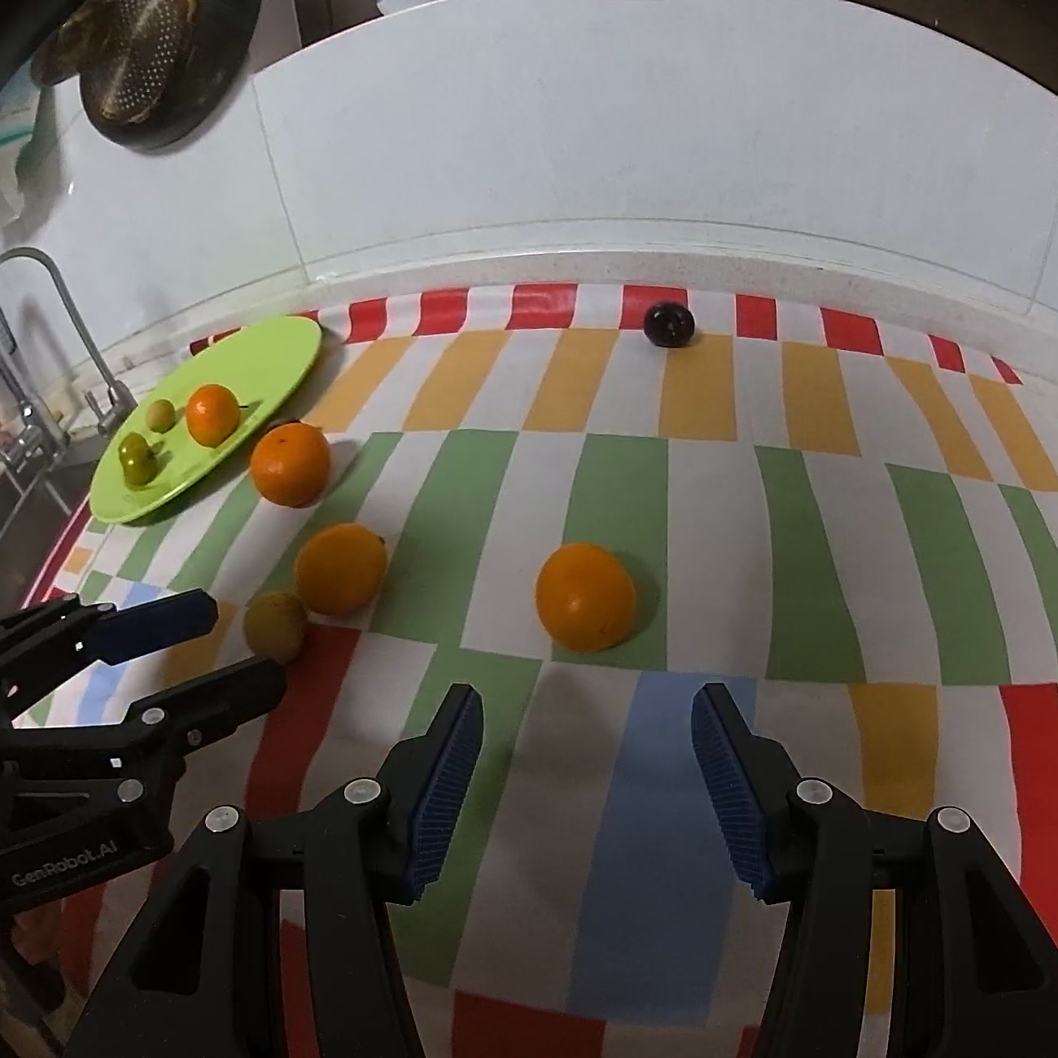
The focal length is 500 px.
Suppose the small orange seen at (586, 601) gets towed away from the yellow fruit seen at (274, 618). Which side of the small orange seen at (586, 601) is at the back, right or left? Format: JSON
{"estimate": "left"}
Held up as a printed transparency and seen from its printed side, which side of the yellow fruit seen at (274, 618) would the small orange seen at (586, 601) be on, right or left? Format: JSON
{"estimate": "right"}
